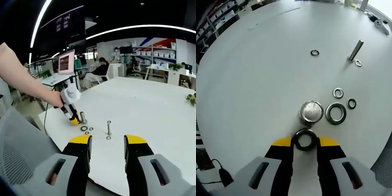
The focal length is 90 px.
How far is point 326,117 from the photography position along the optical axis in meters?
0.125

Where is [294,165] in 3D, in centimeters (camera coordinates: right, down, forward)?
(-0.3, 11.1, 11.1)

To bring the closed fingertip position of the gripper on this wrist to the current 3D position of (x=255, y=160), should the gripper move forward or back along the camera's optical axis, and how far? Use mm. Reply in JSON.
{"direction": "back", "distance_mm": 69}

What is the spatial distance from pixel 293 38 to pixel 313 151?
244 millimetres

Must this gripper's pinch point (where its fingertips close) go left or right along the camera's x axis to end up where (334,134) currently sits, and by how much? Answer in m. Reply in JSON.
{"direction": "right", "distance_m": 0.051}

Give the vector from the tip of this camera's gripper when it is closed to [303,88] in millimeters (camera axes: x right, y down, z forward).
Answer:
(3, -69, 20)

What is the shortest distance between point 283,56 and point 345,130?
18.6 cm

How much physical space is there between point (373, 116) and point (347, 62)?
0.126m

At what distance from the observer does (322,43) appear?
167 mm

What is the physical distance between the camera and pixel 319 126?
0.123 meters

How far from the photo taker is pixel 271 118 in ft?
0.450

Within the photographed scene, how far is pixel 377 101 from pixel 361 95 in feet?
0.149

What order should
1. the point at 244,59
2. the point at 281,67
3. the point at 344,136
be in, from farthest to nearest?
the point at 244,59
the point at 281,67
the point at 344,136

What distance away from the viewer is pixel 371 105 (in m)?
0.116

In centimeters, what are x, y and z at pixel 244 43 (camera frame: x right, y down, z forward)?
(-17.6, -18.4, 21.6)

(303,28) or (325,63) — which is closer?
(325,63)

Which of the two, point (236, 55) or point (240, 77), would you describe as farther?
point (236, 55)

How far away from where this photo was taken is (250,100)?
0.152m

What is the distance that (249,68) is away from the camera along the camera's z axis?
0.571 ft

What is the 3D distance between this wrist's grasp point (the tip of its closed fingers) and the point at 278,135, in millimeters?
40

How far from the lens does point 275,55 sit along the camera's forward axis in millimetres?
172

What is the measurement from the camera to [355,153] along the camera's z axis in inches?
3.92

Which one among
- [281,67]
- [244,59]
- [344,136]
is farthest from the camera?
[244,59]

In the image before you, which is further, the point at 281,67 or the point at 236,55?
the point at 236,55

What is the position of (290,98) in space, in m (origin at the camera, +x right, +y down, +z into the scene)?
(-0.006, 0.000, 0.142)

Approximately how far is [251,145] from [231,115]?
3.03 inches
